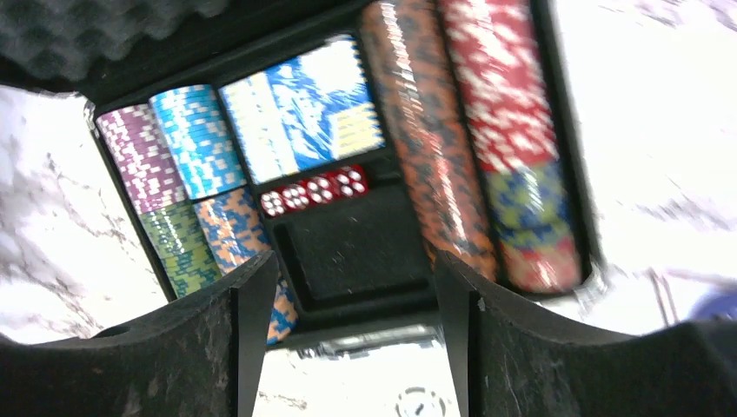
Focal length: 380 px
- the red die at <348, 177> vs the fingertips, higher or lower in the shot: higher
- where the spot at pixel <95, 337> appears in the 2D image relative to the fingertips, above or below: below
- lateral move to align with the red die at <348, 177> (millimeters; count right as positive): -8
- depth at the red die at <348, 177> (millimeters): 241
